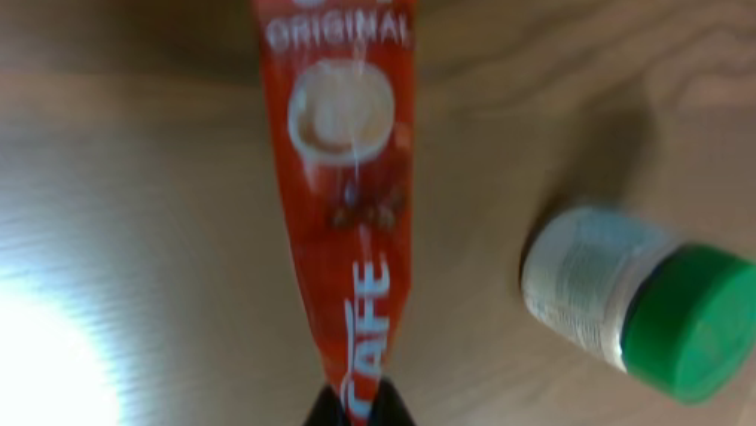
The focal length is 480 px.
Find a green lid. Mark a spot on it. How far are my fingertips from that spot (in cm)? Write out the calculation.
Where the fingertips would meet: at (348, 422), depth ≈ 9.5 cm
Green lid: at (700, 307), depth ≈ 19.2 cm
Ahead = object depth - fingertip depth = 19.2 - 9.5 = 9.7 cm
Right of the fingertips ≈ 14.1 cm
Down from the fingertips ≈ -1.0 cm
Total distance = sqrt(ahead^2 + right^2 + down^2) = sqrt(9.7^2 + 14.1^2 + (-1.0)^2) = 17.1 cm
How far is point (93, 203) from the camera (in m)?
0.152
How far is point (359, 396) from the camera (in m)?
0.079
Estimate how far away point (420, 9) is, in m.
0.180
